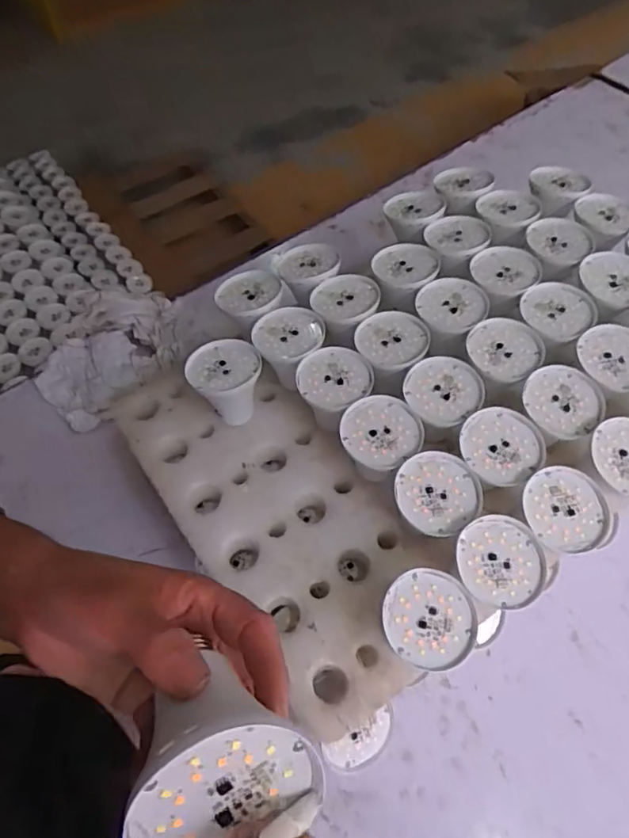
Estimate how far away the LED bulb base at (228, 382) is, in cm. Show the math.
Opposite edges: (227, 339), (228, 424)
Actual size ≈ 7.9 cm
Apparent size = √((228 - 227)² + (424 - 339)²) = 85 px
Focal length ≈ 580 px
Depth = focal length × actual size / apparent size = 580 × 7.9 / 85 = 53.9 cm
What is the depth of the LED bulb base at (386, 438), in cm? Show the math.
Opposite edges: (348, 454), (407, 406)
Actual size ≈ 6.5 cm
Apparent size = √((407 - 348)² + (454 - 406)²) = 76 px
Depth = focal length × actual size / apparent size = 580 × 6.5 / 76 = 49.6 cm
